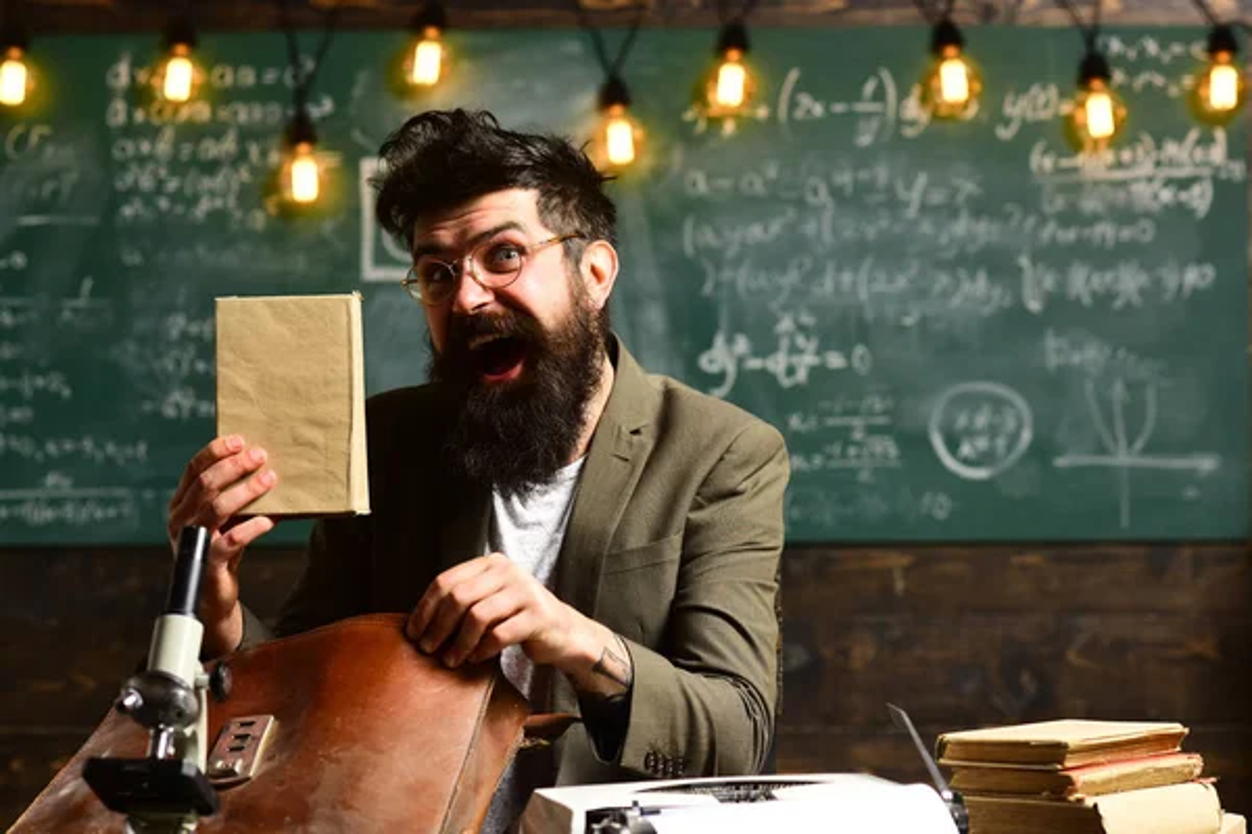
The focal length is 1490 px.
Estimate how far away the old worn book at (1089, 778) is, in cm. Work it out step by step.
Endpoints: (949, 784), (1202, 772)
Physical span ≈ 26.4 cm
Span in the image = √((1202 - 949)² + (784 - 772)²) = 253 px
Depth = focal length · physical span / span in the image = 1490 · 26.4 / 253 = 155.5 cm
